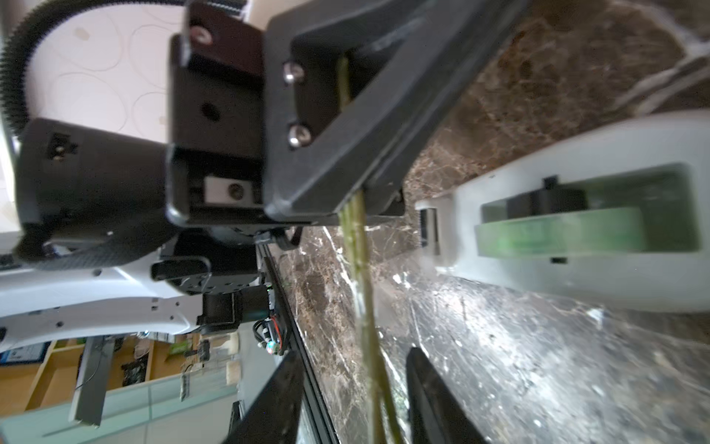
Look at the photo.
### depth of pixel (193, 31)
about 7.8 cm

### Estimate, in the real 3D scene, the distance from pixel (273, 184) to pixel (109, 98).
about 64.1 cm

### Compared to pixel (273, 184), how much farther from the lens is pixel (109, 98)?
about 40.3 cm

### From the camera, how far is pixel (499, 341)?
about 14.9 cm

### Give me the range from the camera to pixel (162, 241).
about 13.2 cm

